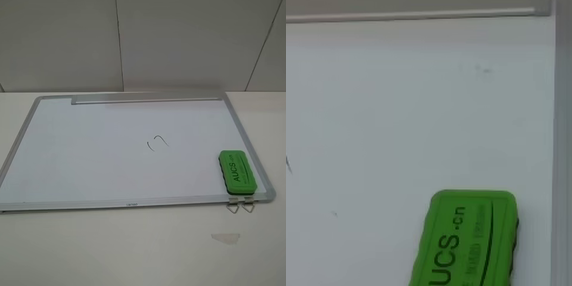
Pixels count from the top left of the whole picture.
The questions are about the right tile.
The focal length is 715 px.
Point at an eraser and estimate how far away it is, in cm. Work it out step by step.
Pixel: (461, 270)
Edge pixels: (414, 265), (509, 279)
Size in pixels = √((509 − 414)² + (279 − 265)²) = 96 px
True size ≈ 5.9 cm
Distance from the camera = focal length × true size / size in pixels = 715 × 5.9 / 96 = 43.9 cm
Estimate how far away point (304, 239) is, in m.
0.478
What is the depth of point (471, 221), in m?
0.453
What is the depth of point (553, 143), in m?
0.526
